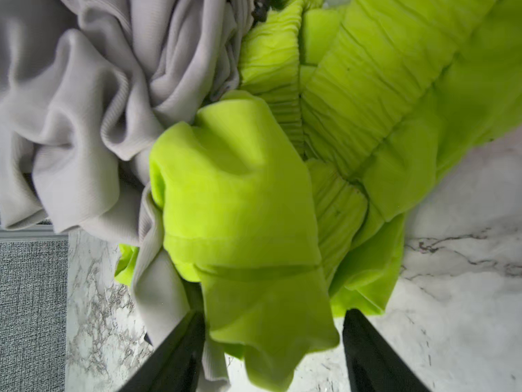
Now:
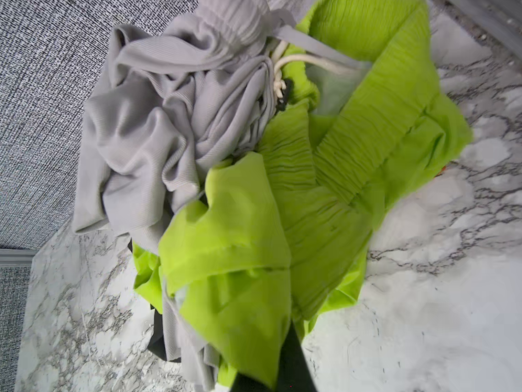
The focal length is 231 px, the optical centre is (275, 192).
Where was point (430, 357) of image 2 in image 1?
out of view
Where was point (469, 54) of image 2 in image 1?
out of view
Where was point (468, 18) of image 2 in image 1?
out of view
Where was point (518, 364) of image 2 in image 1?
out of view
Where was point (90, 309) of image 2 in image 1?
[110, 284]
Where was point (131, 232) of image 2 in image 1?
moved
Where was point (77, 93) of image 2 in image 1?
hidden
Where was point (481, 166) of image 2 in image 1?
out of view
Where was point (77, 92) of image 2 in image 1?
hidden
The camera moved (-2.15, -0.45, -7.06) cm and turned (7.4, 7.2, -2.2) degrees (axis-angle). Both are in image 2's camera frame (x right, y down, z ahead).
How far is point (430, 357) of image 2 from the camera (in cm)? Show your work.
Same point in image 1: out of view, so can't triangulate
Estimated depth ≈ 17.5 cm
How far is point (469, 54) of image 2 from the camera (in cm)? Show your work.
Same point in image 1: out of view, so can't triangulate
Estimated depth ≈ 20.3 cm
